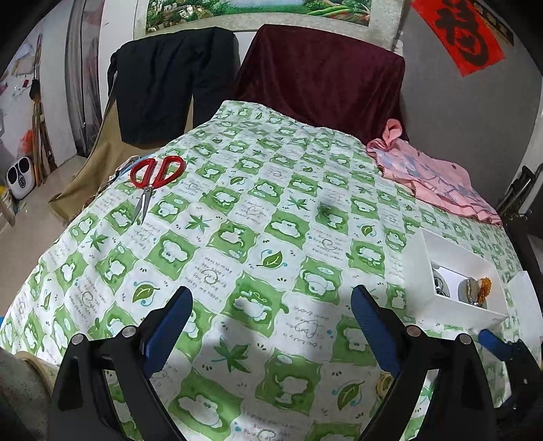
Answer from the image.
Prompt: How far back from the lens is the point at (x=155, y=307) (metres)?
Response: Around 0.145 metres

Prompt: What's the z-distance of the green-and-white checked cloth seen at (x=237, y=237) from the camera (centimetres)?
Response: Around 21.0 centimetres

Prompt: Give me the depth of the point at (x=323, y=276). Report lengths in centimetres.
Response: Around 19.2 centimetres

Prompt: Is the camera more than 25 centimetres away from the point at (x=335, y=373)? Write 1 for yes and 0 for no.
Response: 0

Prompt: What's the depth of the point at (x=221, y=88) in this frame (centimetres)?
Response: Around 57.2 centimetres

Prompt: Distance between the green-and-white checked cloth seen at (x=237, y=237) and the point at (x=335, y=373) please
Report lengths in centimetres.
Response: Around 15.6 centimetres

